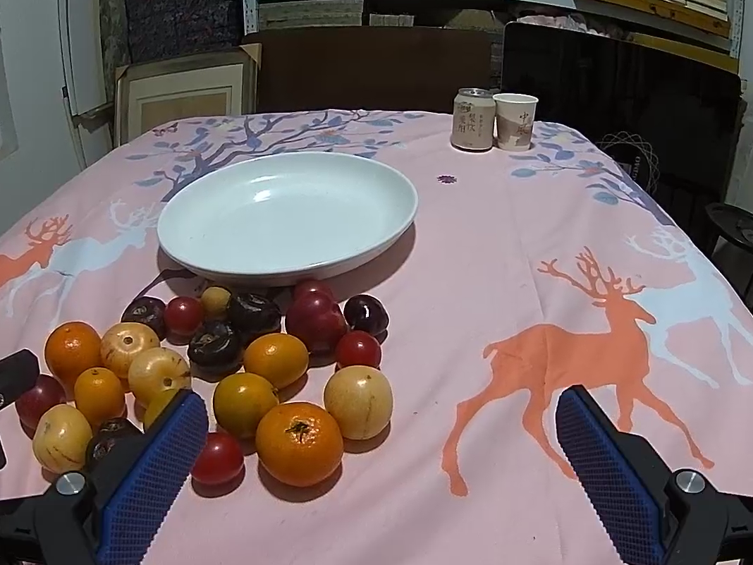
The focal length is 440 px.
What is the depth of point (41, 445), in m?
0.172
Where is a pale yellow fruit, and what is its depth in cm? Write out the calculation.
Position in the image: (355, 394)
Endpoints: (341, 368), (380, 432)
Size in pixels = √((380 − 341)² + (432 − 368)²) = 75 px
Real size ≈ 4.1 cm
Distance = focal length × real size ÷ size in pixels = 440 × 4.1 ÷ 75 = 24.1 cm
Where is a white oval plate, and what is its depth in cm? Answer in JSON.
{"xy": [277, 219], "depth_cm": 43.7}
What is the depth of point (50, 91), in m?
1.144
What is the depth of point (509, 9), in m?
1.332
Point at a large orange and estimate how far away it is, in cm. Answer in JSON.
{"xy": [297, 436], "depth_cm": 19.4}
